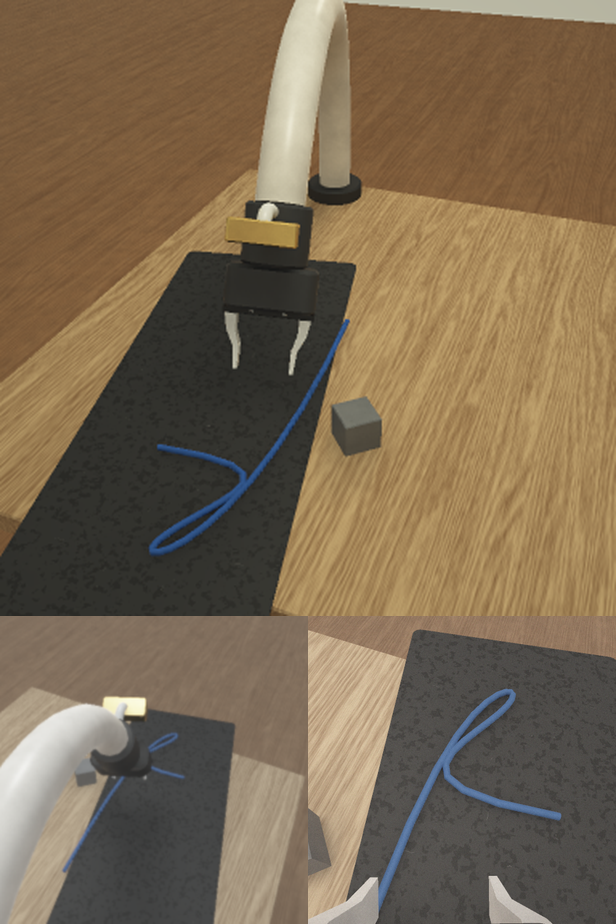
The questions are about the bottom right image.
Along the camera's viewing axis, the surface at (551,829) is 21.7 centimetres out.
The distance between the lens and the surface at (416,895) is 18.3 centimetres.
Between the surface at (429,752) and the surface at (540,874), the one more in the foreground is the surface at (540,874).
